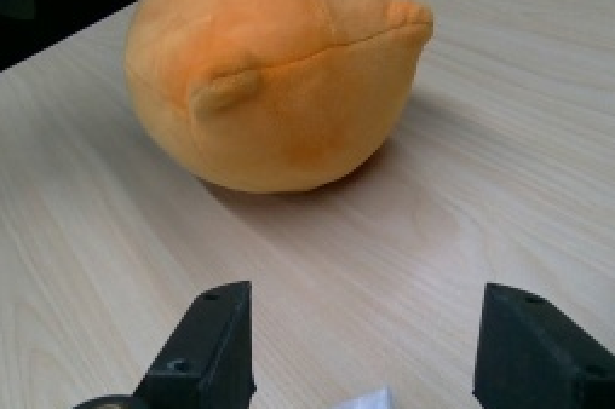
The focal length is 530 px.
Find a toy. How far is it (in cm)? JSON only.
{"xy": [269, 73], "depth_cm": 19.7}
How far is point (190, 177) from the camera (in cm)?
31.0
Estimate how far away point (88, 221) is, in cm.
30.8
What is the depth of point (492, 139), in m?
0.26
